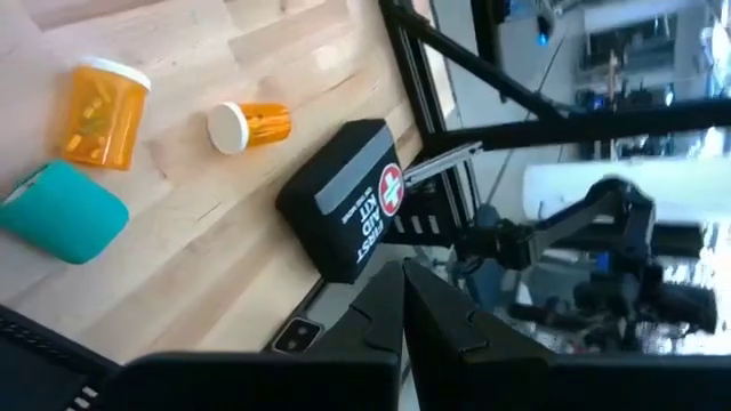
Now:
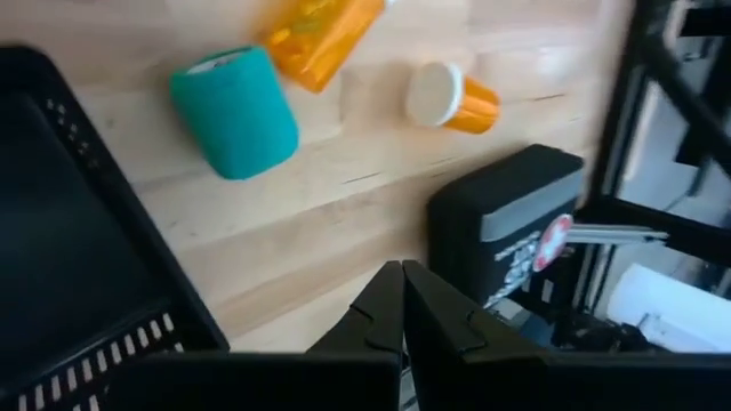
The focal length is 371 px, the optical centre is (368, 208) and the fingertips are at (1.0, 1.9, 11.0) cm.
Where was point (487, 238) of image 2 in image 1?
[327, 210]
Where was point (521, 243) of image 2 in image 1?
[360, 202]
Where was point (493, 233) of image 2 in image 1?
[331, 204]
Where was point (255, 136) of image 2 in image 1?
[87, 224]
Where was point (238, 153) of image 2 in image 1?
[78, 243]
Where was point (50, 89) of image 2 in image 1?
out of view
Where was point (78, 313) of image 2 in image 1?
out of view
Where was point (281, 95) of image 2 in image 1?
[98, 184]
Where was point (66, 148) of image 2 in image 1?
out of view
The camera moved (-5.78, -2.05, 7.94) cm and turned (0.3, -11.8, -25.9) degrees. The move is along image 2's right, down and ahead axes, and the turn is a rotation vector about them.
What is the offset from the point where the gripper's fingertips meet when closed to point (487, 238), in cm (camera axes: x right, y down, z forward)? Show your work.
Match in image 1: (327, 210)
Lens distortion: small
Without the rotation = (327, 210) rotated by (-0.3, 11.8, 25.9) degrees = (404, 211)
Parallax in x = 404 − 487 = -83 px
Pixels from centre = 404 − 368 = 36 px
Depth = (focal length × move right − pixels from centre × move ahead) ÷ parallax = (371 × (-5.78) − 36 × 7.94) ÷ (-83) = (-2144.38 − 285.84) ÷ (-83) = -2430.22 ÷ (-83) = 29.3 cm
Right of the camera = (x − centre x) × depth ÷ focal length = (487 − 368) × 29.3 ÷ 371 = 9.4 cm
Down from the camera = (y − centre y) × depth ÷ focal length = (238 − 208) × 29.3 ÷ 371 = 2.4 cm
From the fingertips = (right, down, depth) − fingertips = (9.4, 2.4, 29.3) − (1.0, 1.9, 11.0) = (8.4, 0.5, 18.3) cm
Is that point where the fingertips would close? no
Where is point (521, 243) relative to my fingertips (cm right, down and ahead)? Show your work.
Match in image 1: (360, 202)
Lens distortion: small
Without the rotation = (360, 202) rotated by (-0.3, 11.8, 25.9) degrees = (438, 218)
Parallax in x = 438 − 521 = -83 px
Pixels from centre = 438 − 368 = 70 px
Depth = (focal length × move right − pixels from centre × move ahead) ÷ parallax = (371 × (-5.78) − 70 × 7.94) ÷ (-83) = (-2144.38 − 555.8) ÷ (-83) = -2700.18 ÷ (-83) = 32.5 cm
Right of the camera = (x − centre x) × depth ÷ focal length = (521 − 368) × 32.5 ÷ 371 = 13.4 cm
Down from the camera = (y − centre y) × depth ÷ focal length = (243 − 208) × 32.5 ÷ 371 = 3.1 cm
From the fingertips = (right, down, depth) − fingertips = (13.4, 3.1, 32.5) − (1.0, 1.9, 11.0) = (12.4, 1.2, 21.5) cm
Is that point where the fingertips would close? no
